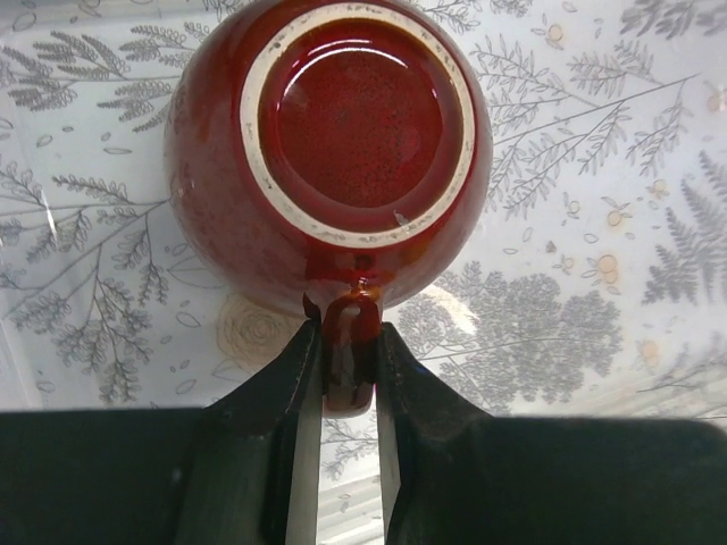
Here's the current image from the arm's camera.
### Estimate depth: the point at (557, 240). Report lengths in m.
0.223

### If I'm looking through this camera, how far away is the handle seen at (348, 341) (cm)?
11.8

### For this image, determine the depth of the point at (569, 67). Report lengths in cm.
21.3

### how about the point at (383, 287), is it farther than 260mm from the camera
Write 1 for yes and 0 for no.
0

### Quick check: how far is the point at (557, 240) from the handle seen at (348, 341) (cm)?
15.2

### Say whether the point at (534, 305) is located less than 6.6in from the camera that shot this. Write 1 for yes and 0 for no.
0

